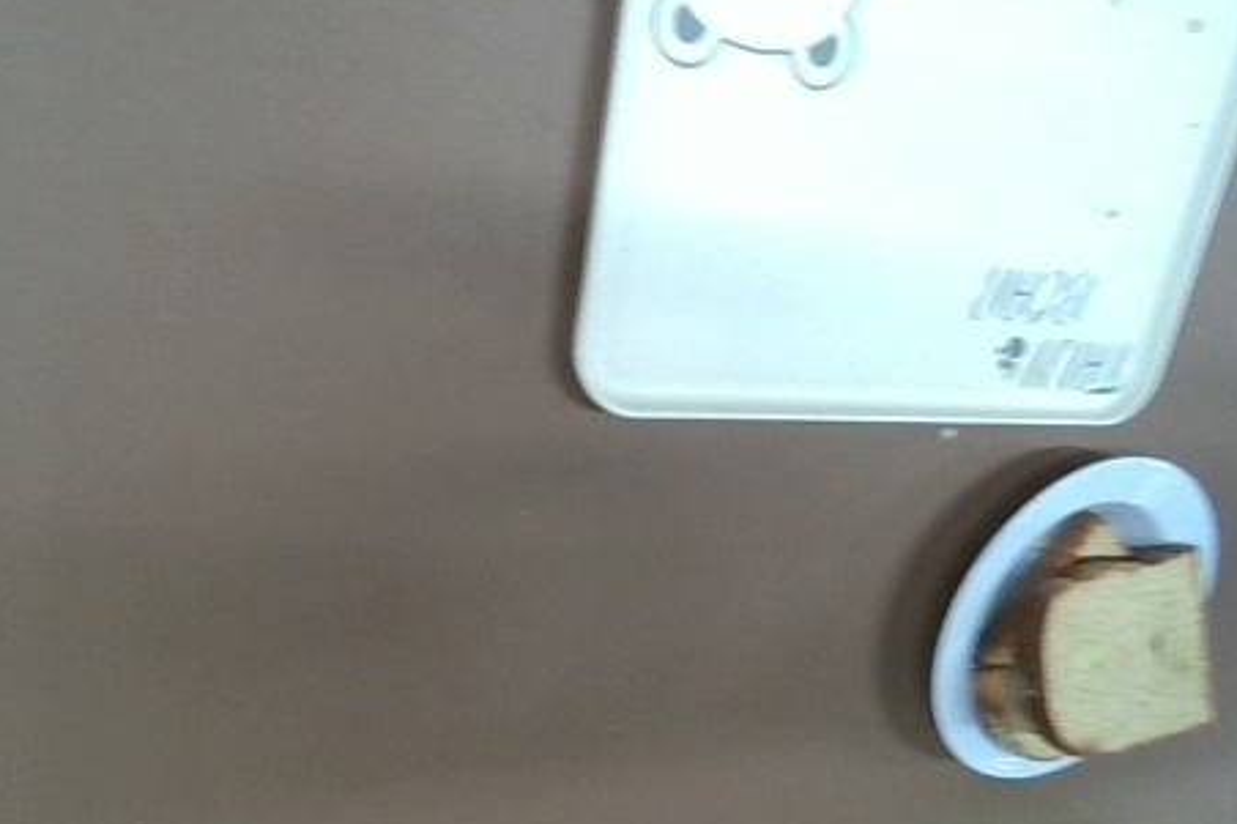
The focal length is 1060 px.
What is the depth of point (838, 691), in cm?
63.5
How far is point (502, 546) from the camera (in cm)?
51.0
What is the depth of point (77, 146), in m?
0.381
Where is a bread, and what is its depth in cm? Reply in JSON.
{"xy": [1096, 650], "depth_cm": 60.8}
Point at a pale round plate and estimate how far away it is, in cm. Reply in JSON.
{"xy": [1150, 499], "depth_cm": 63.6}
